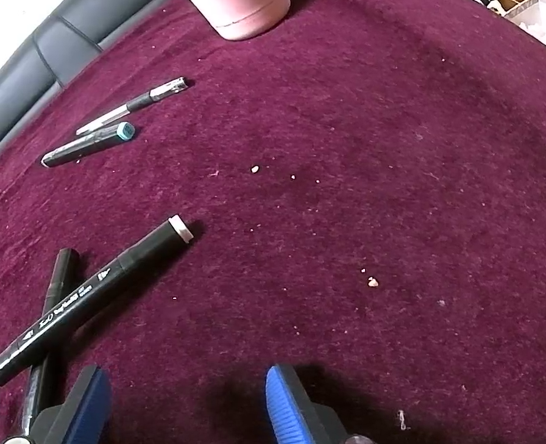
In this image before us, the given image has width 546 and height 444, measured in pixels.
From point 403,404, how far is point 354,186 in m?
0.09

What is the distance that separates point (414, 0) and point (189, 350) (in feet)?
0.84

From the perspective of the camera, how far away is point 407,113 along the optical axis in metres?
0.17

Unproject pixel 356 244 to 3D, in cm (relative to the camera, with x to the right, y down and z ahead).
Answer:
(3.2, 0.8, 14.3)

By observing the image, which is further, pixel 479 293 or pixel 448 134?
pixel 448 134

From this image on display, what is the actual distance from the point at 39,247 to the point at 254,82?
0.700 ft

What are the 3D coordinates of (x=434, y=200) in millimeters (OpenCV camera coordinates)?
(64, -10, 137)

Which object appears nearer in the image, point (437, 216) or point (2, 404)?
point (437, 216)

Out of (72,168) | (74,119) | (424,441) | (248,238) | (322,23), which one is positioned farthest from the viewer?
(74,119)

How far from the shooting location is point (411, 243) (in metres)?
0.13

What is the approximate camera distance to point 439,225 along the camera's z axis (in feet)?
0.43

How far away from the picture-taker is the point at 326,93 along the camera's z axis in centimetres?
20.0

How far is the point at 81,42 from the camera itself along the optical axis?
117.3cm

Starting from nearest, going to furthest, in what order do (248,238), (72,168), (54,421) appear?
(54,421), (248,238), (72,168)

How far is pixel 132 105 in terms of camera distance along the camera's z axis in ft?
1.00

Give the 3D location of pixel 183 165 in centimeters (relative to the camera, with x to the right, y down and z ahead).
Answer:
(-5.4, -3.5, 22.4)

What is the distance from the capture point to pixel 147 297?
0.17 m

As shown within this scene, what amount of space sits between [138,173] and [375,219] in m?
0.17

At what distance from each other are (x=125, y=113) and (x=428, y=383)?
312mm

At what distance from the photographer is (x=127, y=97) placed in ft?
1.13

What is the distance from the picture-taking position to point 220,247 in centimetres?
17.3

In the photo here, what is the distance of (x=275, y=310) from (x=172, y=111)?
192 millimetres

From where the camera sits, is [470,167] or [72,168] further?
[72,168]
